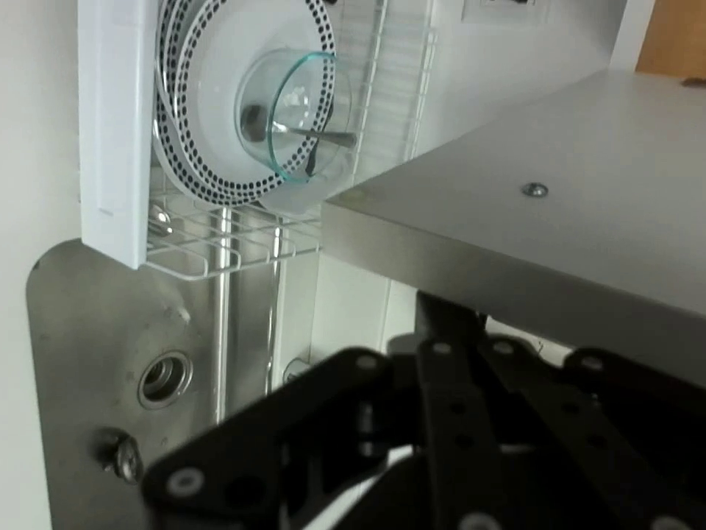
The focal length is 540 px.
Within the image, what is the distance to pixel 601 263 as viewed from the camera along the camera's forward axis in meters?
0.132

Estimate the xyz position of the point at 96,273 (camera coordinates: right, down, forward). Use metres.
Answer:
(-0.385, 0.013, 0.802)

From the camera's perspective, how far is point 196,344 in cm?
103.5

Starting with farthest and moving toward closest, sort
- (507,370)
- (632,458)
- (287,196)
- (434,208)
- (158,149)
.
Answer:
(287,196) > (158,149) > (434,208) > (507,370) > (632,458)

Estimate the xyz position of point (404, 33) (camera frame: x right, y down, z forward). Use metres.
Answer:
(0.076, -0.347, 0.812)

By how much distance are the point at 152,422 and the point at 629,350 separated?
1039 millimetres

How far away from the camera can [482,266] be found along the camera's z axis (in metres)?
0.140

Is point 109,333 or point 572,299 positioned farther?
point 109,333

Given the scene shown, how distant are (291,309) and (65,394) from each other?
0.397 metres

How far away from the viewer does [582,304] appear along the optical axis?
12.7 centimetres

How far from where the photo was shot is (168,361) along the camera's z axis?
3.276 feet

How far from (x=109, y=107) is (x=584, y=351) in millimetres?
486

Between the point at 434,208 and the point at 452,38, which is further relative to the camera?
the point at 452,38

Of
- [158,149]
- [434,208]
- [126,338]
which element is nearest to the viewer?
[434,208]

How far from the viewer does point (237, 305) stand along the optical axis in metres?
1.039

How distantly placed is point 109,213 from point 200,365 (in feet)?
1.973

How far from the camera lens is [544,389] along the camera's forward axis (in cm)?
10.5

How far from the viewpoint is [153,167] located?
593 millimetres

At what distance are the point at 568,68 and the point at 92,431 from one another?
0.929 meters

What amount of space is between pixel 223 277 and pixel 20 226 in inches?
18.93

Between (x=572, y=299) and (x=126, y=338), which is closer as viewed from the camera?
(x=572, y=299)

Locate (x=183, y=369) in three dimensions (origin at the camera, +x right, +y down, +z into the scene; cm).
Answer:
(-32.9, 20.2, 103.7)

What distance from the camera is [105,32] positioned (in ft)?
1.544
